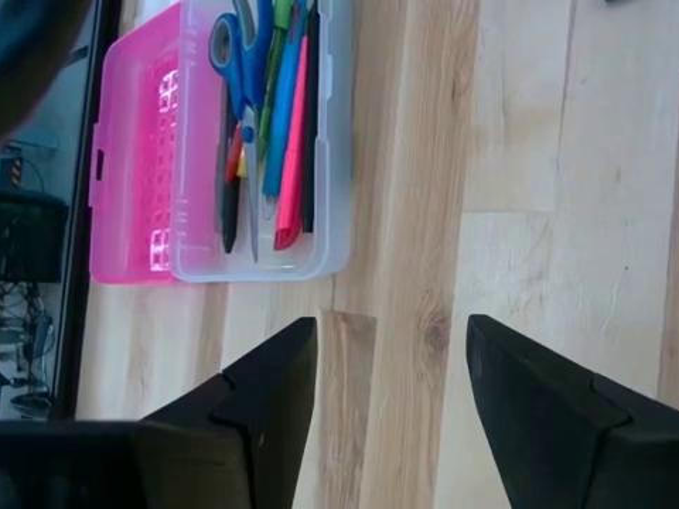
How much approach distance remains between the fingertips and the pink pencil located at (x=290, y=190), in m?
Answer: 0.181m
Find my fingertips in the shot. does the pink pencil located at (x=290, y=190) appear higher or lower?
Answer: higher
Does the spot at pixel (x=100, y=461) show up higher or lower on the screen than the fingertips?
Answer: lower
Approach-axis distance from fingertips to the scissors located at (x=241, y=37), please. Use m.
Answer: 0.231m
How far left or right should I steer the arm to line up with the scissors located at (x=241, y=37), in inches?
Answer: left by 3.3in
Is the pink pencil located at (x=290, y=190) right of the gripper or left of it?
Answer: left
